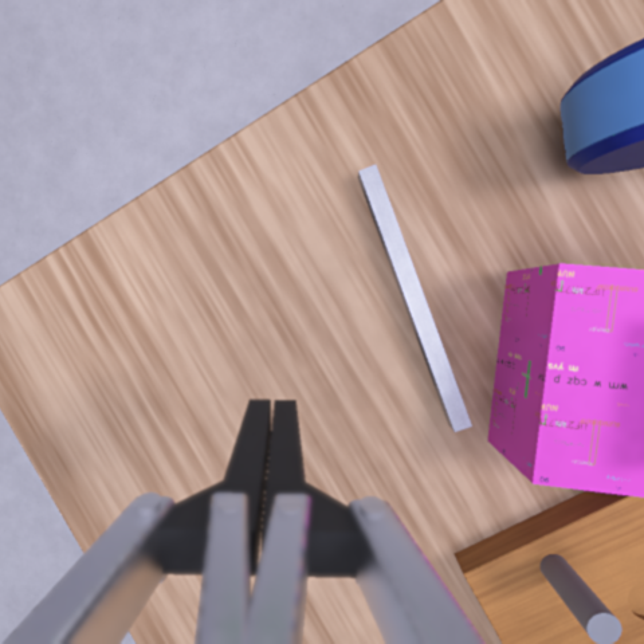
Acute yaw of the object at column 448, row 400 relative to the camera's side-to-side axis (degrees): 70
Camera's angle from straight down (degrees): 3
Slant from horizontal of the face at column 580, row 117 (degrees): 86
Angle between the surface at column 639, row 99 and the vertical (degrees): 38
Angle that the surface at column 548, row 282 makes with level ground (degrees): 90
